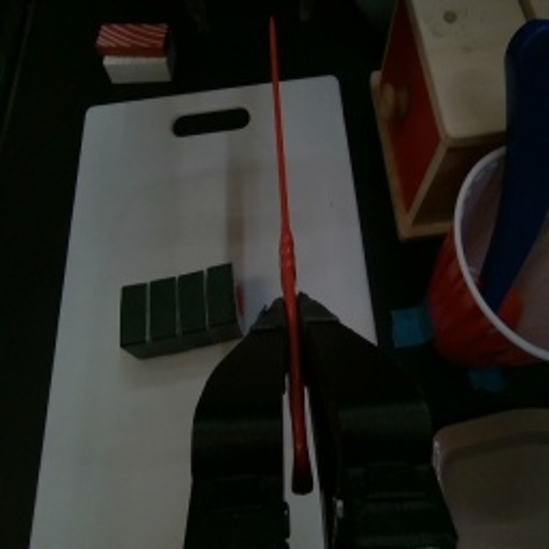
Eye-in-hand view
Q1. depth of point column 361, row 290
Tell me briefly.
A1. Looks like 29.3 centimetres.

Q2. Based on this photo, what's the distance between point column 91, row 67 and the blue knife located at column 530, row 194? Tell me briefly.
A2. I'd say 44.2 centimetres.

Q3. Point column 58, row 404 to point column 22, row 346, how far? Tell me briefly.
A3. Approximately 5.7 centimetres.

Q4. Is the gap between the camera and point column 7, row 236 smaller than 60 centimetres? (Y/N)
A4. Y

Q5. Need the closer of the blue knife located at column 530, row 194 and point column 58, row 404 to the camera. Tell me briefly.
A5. The blue knife located at column 530, row 194, by the look of it.

